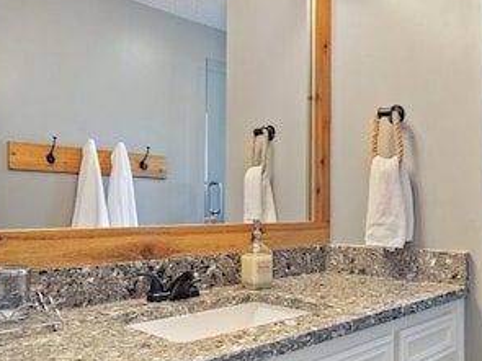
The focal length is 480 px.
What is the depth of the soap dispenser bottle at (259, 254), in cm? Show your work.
Edge pixels: (257, 220), (257, 288)
Real size ≈ 21.6 cm
Size in the image = 288 - 220 = 68 px
Distance from the camera = focal length * real size / size in the image = 480 * 21.6 / 68 = 152.5 cm
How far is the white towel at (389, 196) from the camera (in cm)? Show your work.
Edge pixels: (395, 155), (388, 248)
Real size ≈ 31.4 cm
Size in the image = sqrt((395 - 388)^2 + (248 - 155)^2) = 93 px
Distance from the camera = focal length * real size / size in the image = 480 * 31.4 / 93 = 162.1 cm
